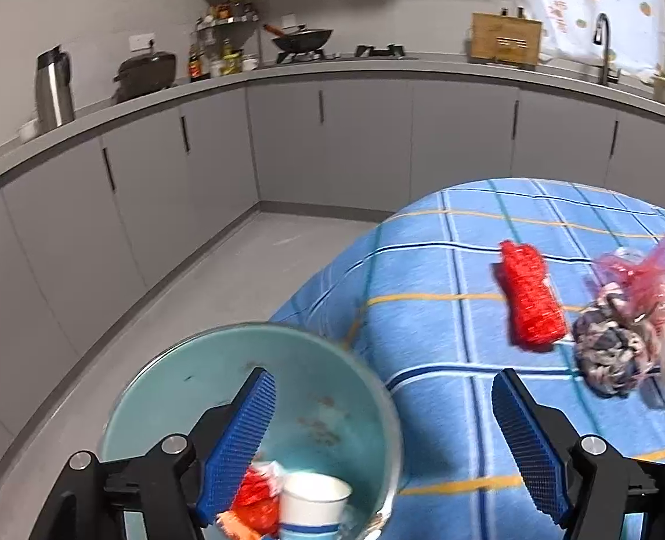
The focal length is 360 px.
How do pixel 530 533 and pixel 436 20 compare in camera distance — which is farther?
pixel 436 20

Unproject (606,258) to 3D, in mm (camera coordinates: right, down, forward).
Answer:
(250, -13, 260)

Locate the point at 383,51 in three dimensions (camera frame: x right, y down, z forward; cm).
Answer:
(20.4, -103.1, 144.9)

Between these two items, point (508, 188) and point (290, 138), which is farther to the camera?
point (290, 138)

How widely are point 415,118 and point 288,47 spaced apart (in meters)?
0.784

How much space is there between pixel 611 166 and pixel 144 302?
6.464 ft

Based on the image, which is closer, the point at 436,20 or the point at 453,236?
the point at 453,236

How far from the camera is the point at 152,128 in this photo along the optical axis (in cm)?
113.9

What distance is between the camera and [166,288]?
139.6 cm

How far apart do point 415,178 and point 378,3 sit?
1.088 m

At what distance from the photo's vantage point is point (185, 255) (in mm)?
1463

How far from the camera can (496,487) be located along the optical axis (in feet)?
0.473

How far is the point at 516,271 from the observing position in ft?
0.845

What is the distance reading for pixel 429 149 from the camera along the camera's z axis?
141.2cm

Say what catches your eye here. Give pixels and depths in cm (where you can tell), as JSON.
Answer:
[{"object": "counter", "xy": [359, 69], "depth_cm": 131.6}, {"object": "teal bowl", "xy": [179, 383], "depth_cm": 28.8}, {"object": "blue plaid cloth", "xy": [440, 539], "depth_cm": 14.7}, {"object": "paper cup", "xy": [313, 516]}]

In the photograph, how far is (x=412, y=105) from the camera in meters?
1.336

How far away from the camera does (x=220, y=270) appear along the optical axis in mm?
1511

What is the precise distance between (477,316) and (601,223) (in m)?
0.300
